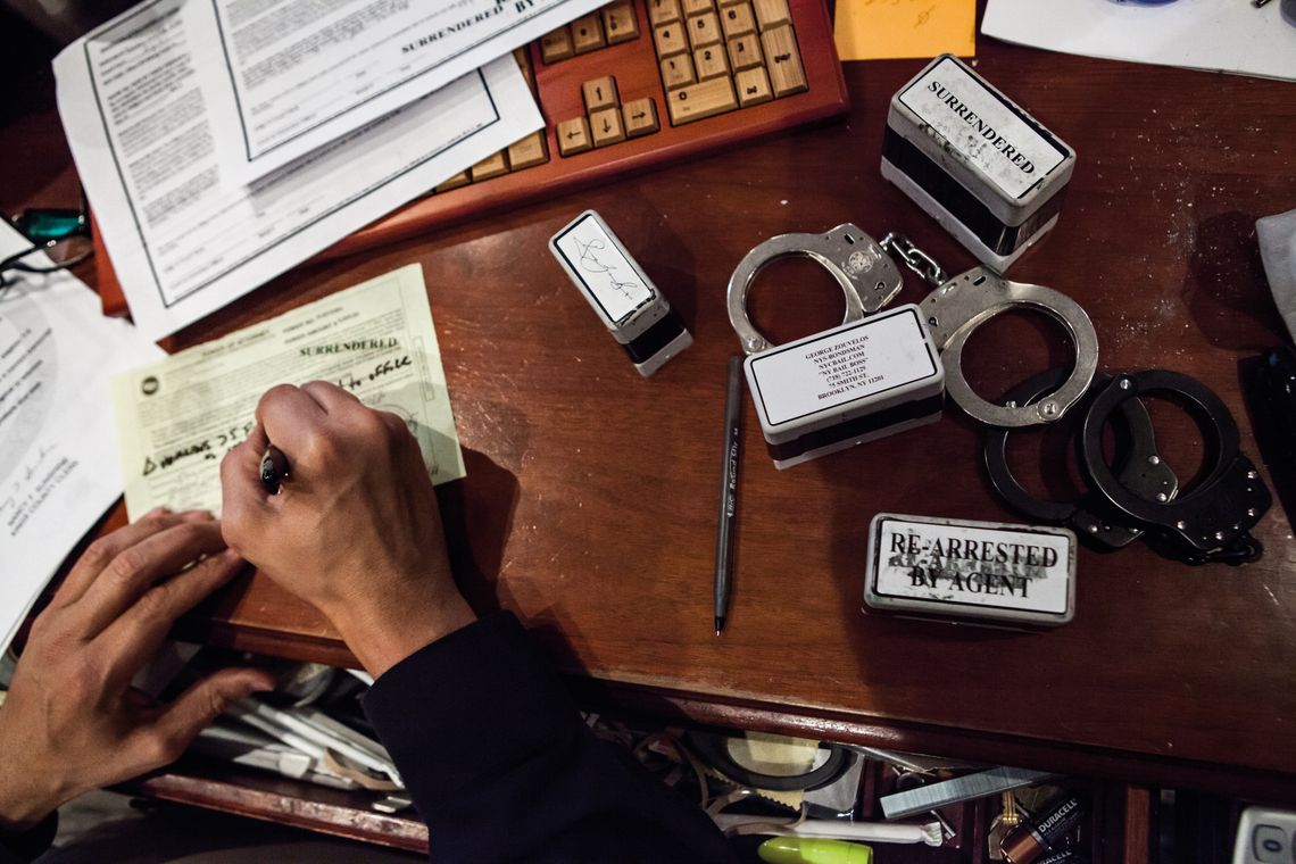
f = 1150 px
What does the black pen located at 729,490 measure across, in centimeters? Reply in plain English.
A grasp on the black pen located at 729,490 requires a jaw opening of about 0.7 cm.
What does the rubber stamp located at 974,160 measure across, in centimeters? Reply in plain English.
A grasp on the rubber stamp located at 974,160 requires a jaw opening of about 6.4 cm.
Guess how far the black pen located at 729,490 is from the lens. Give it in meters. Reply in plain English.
In camera coordinates, the black pen located at 729,490 has a depth of 0.554 m.
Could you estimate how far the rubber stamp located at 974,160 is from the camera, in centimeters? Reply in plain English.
The depth of the rubber stamp located at 974,160 is 51.3 cm.
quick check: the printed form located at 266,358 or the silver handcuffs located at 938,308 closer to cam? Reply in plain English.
Measured from the camera, the closer of the printed form located at 266,358 and the silver handcuffs located at 938,308 is the silver handcuffs.
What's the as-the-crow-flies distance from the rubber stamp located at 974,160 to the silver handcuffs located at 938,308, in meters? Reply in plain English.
The Euclidean distance from the rubber stamp located at 974,160 to the silver handcuffs located at 938,308 measures 0.074 m.
